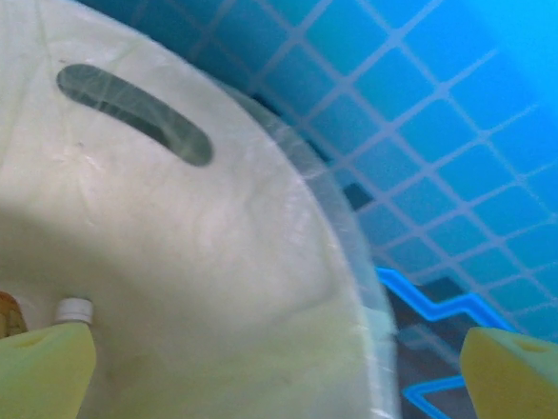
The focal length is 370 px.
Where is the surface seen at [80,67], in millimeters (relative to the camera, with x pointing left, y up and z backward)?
(90, 65, -165)

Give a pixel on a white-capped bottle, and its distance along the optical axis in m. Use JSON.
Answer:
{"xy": [74, 311], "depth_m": 0.324}

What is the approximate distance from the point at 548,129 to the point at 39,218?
311 mm

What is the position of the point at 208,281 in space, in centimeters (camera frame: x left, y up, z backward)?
(4.6, -4.7, -24.1)

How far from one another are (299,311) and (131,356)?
20.2cm

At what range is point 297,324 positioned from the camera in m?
0.194

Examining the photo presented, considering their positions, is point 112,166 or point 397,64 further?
point 112,166

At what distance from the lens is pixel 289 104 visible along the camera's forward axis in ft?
0.735

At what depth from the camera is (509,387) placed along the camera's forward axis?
0.076 metres

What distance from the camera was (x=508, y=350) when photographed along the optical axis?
0.252 ft

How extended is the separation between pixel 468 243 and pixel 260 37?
19.2 centimetres

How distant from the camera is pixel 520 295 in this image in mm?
277

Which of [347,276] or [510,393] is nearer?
[510,393]

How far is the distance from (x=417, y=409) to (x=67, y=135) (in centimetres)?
44.8

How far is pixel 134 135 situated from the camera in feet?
0.659

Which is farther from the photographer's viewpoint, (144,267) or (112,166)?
(144,267)

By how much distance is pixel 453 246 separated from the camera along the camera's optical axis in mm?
263

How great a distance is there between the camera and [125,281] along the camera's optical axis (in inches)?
11.27
